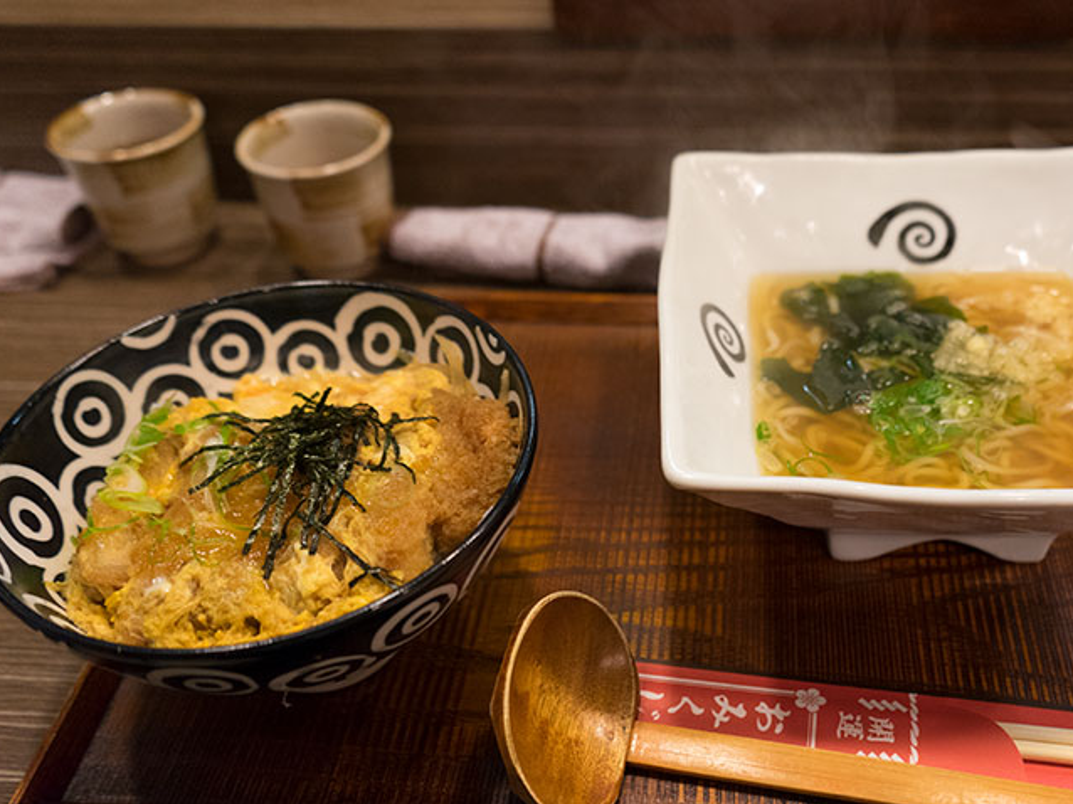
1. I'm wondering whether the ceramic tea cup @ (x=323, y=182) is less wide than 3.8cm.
no
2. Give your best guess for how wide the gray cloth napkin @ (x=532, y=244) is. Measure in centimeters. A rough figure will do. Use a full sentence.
The real-world width of the gray cloth napkin @ (x=532, y=244) is close to 3cm.
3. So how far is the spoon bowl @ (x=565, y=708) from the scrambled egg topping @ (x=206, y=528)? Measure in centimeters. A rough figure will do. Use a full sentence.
Taking depth into account, the spoon bowl @ (x=565, y=708) and the scrambled egg topping @ (x=206, y=528) are 11cm apart.
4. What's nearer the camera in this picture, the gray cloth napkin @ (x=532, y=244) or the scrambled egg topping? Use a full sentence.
Measured from the camera, the closer of the gray cloth napkin @ (x=532, y=244) and the scrambled egg topping is the scrambled egg topping.
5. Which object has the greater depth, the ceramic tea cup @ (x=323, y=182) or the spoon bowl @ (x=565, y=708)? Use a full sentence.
Measured from the camera, the farther of the ceramic tea cup @ (x=323, y=182) and the spoon bowl @ (x=565, y=708) is the ceramic tea cup.
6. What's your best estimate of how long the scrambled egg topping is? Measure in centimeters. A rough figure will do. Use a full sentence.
The estimate for the length of the scrambled egg topping is 14cm.
